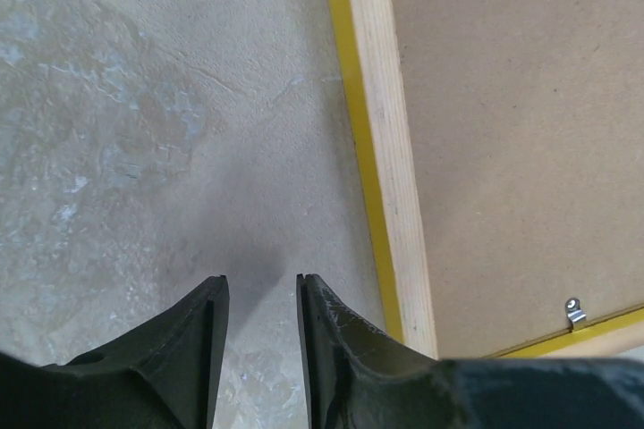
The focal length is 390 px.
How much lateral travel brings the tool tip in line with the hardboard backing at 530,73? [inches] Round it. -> right: 4 in
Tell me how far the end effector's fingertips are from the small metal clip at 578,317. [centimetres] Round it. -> 16 cm
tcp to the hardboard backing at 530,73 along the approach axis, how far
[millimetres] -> 71 mm
